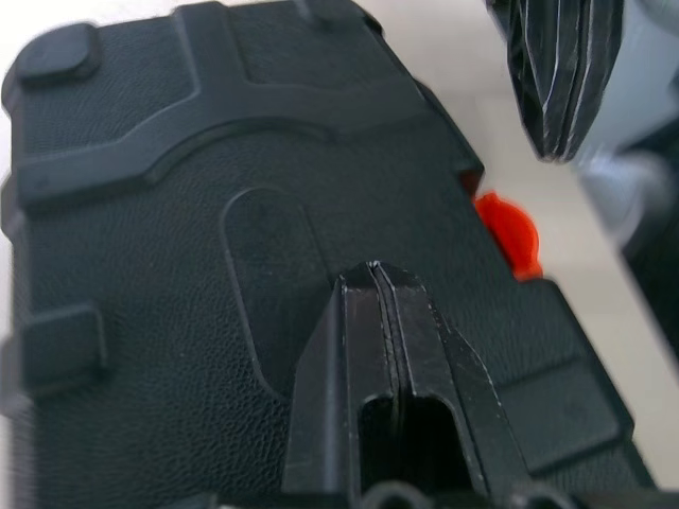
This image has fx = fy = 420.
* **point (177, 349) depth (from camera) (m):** 0.088
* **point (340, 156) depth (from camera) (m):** 0.117
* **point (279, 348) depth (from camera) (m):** 0.089
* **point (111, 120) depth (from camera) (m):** 0.118
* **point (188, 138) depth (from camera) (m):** 0.113
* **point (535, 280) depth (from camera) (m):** 0.106
